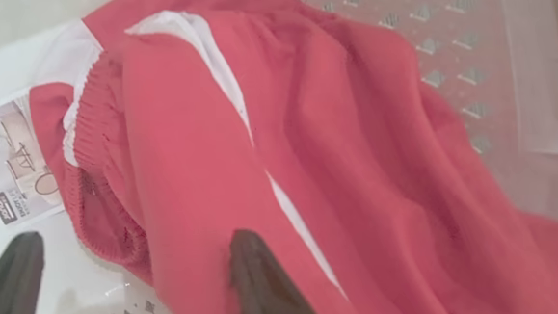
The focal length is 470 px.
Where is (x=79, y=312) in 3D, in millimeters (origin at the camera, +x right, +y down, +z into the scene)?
(-98, 78, 217)

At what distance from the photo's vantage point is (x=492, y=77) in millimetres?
177

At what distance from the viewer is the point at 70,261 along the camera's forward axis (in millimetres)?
217

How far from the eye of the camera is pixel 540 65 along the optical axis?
166mm

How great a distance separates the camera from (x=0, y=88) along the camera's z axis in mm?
202

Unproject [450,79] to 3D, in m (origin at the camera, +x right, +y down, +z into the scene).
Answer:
(0.058, -0.027, 0.188)

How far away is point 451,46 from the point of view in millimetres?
183

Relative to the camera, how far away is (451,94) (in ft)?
0.621

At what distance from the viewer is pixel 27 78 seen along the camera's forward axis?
0.679 feet

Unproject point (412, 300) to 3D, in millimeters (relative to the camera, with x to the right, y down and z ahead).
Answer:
(36, 41, 144)

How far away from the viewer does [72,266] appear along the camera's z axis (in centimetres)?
21.8

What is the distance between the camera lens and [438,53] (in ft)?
0.613
